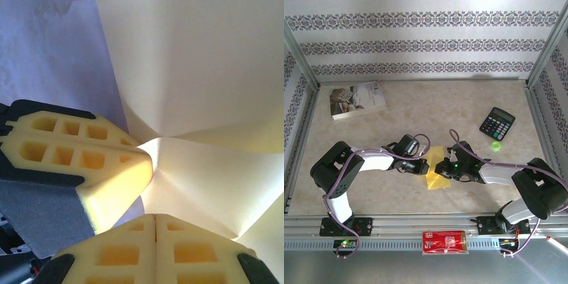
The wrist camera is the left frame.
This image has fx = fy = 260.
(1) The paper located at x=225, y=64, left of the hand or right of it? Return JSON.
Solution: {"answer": "right"}
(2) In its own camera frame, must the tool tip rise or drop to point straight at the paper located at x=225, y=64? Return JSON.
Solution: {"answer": "up"}
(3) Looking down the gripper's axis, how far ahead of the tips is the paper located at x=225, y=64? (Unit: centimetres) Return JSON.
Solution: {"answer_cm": 1.7}
